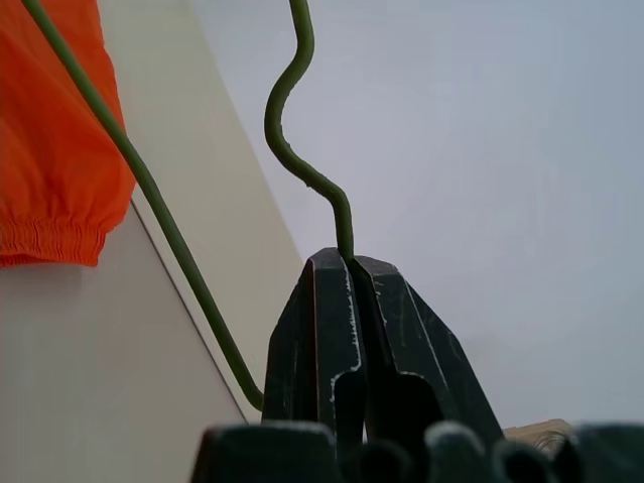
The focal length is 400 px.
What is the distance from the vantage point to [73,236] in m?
0.222

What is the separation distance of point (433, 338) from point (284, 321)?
25 millimetres

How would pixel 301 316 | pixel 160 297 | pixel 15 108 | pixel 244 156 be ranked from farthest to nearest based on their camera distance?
pixel 244 156 > pixel 160 297 > pixel 15 108 > pixel 301 316

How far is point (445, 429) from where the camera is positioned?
0.175 ft

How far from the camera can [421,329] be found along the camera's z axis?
0.216ft

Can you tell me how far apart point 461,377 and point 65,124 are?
10.09 inches

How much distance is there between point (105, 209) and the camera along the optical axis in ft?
0.784

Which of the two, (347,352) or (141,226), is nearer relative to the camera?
(347,352)

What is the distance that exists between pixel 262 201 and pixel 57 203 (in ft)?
1.116

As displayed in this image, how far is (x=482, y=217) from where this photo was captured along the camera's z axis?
0.561 metres

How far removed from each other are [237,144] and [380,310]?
1.683ft

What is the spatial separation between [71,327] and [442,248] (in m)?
0.477

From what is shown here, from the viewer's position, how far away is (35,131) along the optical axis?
22.0 cm

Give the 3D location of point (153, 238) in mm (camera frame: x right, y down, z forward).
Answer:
(-132, -2, 310)

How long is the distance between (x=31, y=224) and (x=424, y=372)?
8.87 inches

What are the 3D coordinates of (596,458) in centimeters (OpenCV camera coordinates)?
(3.2, 2.5, 4.6)

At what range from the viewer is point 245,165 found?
543 mm

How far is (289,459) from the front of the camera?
4.5 cm

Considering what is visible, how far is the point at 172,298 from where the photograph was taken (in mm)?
310

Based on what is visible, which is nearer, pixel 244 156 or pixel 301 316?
pixel 301 316

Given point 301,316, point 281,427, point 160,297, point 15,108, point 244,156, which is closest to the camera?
point 281,427

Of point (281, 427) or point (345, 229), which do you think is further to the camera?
point (345, 229)

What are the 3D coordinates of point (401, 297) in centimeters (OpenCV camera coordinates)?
(1.4, 1.0, 7.1)
